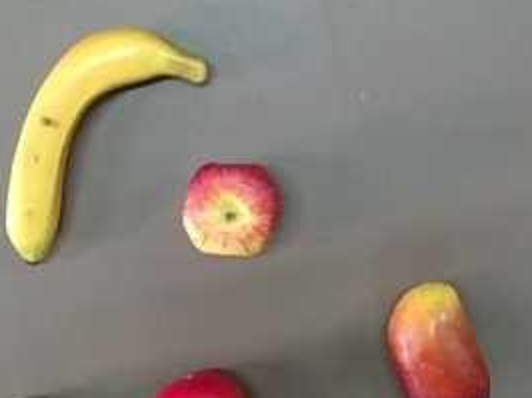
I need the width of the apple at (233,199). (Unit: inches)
Something like 2.5 in.
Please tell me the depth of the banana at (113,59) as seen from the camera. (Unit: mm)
516 mm, roughly.
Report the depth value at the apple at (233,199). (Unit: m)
That's 0.511 m.
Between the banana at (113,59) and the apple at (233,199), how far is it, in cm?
That's roughly 12.4 cm.
